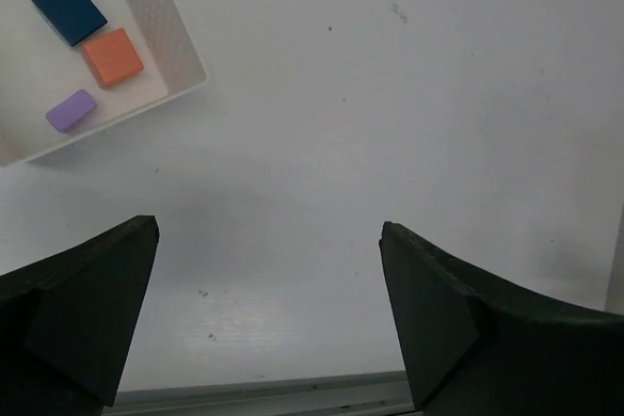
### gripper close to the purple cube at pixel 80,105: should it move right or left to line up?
left

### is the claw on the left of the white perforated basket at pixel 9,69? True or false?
false

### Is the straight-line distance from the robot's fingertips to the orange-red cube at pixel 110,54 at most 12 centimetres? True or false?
false

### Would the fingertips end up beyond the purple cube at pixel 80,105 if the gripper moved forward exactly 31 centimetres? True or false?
true

